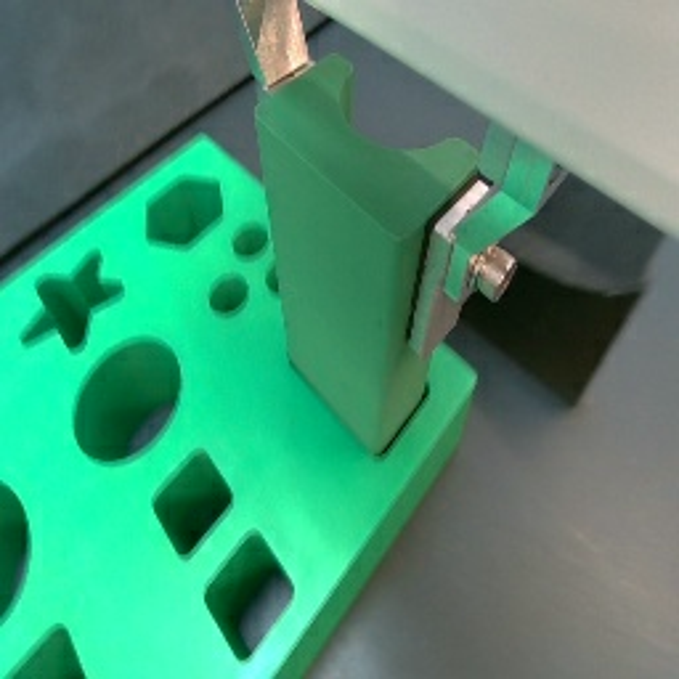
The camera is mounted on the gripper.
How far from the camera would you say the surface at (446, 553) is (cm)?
About 20.6 cm from the camera.
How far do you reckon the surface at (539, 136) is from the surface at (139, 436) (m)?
The distance is about 0.241 m.
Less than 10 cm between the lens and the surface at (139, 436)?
no
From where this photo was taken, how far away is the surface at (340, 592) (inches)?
Estimated at 6.6 in.
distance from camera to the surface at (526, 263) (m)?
Approximately 0.214 m.
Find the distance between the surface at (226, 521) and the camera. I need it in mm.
The surface at (226, 521) sits about 171 mm away.
